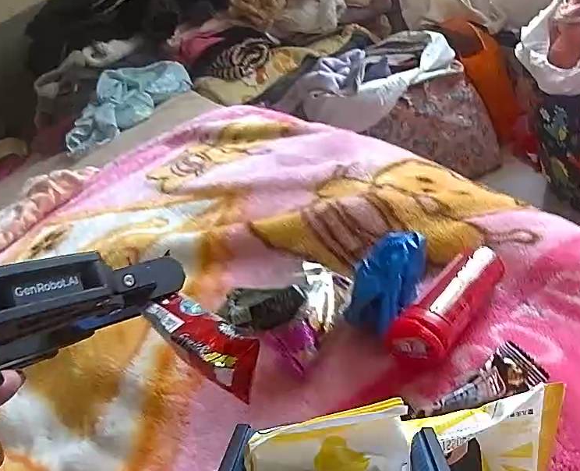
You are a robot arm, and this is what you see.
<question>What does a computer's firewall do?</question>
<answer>A firewall monitors network traffic and blocks connections that its rules do not allow.</answer>
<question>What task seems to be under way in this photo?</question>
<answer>A gripper seems to be picking up or putting down small packages and wrappers on a blanket.</answer>
<question>Estimate how far point column 337, row 69 lies from the dark bar wrapper at column 494, row 374 in the physical scene. In millimeters, please. Digits only.</question>
<answer>1314</answer>
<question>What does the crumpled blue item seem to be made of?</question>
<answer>Thin plastic.</answer>
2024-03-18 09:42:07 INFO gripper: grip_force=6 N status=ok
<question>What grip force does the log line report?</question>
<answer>The log line reports a grip force of 6 N.</answer>
<question>Which object has the greater depth, point column 109, row 348 or point column 256, row 52?</question>
<answer>point column 256, row 52</answer>
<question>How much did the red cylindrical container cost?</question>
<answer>Can't tell from the photo.</answer>
<question>which one closer to camera, the dark bar wrapper at column 494, row 374 or point column 32, row 54?</question>
<answer>dark bar wrapper at column 494, row 374</answer>
<question>Which is further into the scene, the red tube at column 447, row 305 or point column 337, row 69?</question>
<answer>point column 337, row 69</answer>
